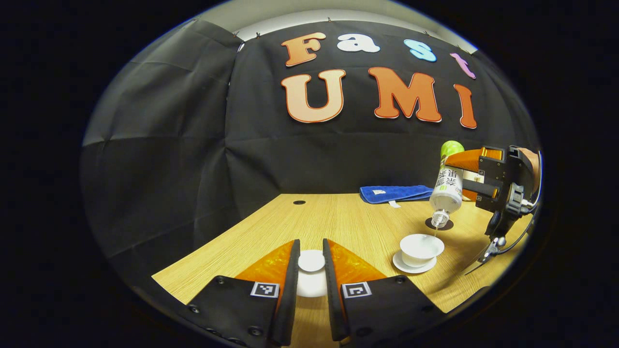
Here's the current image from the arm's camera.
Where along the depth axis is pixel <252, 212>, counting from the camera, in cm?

about 76.9 centimeters

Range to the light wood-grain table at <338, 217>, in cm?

about 50.0 centimeters

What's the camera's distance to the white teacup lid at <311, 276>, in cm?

about 9.1 centimeters

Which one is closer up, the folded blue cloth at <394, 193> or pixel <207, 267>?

pixel <207, 267>

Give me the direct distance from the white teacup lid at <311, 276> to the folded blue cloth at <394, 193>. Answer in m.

about 0.634 meters

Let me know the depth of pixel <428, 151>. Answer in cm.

about 56.7 centimeters

